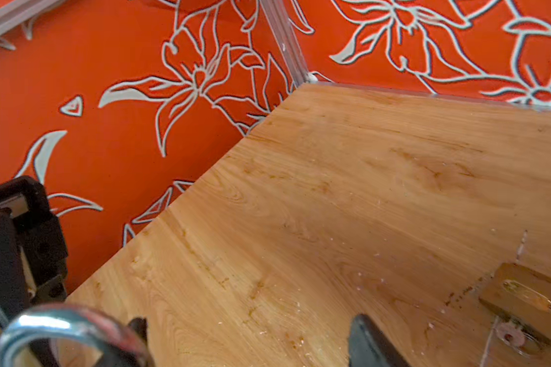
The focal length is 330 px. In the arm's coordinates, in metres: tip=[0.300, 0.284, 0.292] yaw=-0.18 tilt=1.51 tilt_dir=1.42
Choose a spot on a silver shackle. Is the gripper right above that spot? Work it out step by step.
Silver shackle: pixel (52, 320)
Spot straight below the gripper: below the image
Offset right in the image ≈ -0.026 m
Offset up in the image ≈ -0.012 m (measured parallel to the ground, though from here the point appears above the landing spot)
Image right, in the arm's axes = (cos(yaw), sin(yaw)) = (cos(-0.18), sin(-0.18)) = (0.984, -0.179)
Image up, in the arm's axes = (-sin(yaw), cos(yaw)) = (0.179, 0.984)
Move = offset right * image right + offset up * image up = -0.026 * (0.984, -0.179) + (-0.012) * (0.179, 0.984) = (-0.028, -0.007) m
Target = tip + move = (0.300, 0.284) + (-0.028, -0.007) = (0.272, 0.277) m
Distance to move = sqrt((-0.028)^2 + (-0.007)^2) = 0.029 m
Lined up (within 0.02 m)? 0.029 >= 0.02, so no
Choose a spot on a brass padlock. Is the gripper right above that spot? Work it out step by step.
Brass padlock: pixel (535, 306)
Spot straight below the gripper: below the image
Offset right in the image ≈ 0.152 m
Offset up in the image ≈ 0.123 m
Image right, in the arm's axes = (cos(yaw), sin(yaw)) = (cos(-0.18), sin(-0.18)) = (0.984, -0.179)
Image up, in the arm's axes = (-sin(yaw), cos(yaw)) = (0.179, 0.984)
Move = offset right * image right + offset up * image up = 0.152 * (0.984, -0.179) + 0.123 * (0.179, 0.984) = (0.172, 0.094) m
Target = tip + move = (0.300, 0.284) + (0.172, 0.094) = (0.472, 0.378) m
Distance to move = sqrt(0.172^2 + 0.094^2) = 0.196 m
Lined up (within 0.02 m)? 0.196 >= 0.02, so no
